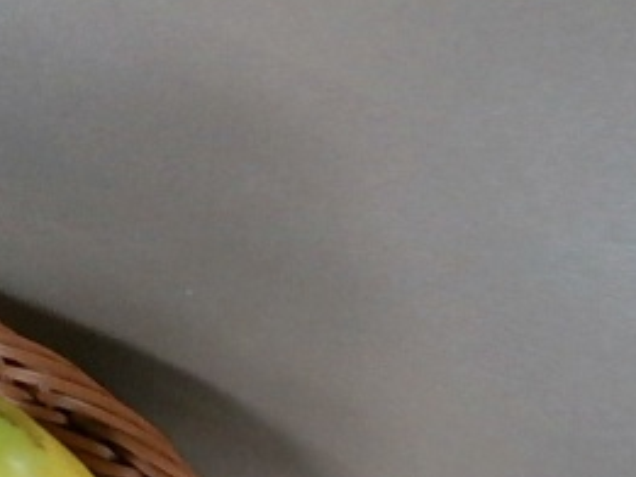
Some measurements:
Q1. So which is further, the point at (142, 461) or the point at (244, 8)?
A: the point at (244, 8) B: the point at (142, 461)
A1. A

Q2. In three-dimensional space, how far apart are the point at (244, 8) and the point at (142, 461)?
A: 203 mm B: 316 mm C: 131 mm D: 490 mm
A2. C

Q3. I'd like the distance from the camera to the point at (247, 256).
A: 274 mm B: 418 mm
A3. A

